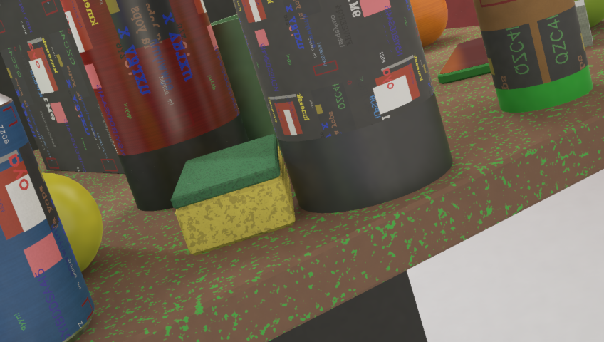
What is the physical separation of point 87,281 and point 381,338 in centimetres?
92.2

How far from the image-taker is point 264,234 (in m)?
0.424

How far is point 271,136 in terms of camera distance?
1.615 ft

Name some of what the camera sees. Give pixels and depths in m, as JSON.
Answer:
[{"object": "sponge", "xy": [233, 195], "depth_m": 0.416}]

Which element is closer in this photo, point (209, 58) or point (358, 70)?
point (358, 70)

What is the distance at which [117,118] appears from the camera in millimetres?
530

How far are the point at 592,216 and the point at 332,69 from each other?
5.749 feet

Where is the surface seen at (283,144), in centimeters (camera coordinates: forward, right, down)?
(43.5, -1.0, -1.4)

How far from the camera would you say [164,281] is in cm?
40.1

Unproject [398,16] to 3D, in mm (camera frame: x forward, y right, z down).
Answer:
(406, 48, -76)

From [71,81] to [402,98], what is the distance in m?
0.396

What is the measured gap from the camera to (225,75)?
1.811 ft

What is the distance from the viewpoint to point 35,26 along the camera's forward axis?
728 mm

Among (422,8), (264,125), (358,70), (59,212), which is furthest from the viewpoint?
(422,8)

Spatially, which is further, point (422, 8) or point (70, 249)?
point (422, 8)

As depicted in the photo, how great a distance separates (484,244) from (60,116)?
4.796ft

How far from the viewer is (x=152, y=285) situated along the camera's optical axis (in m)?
0.400

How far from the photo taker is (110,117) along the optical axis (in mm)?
536
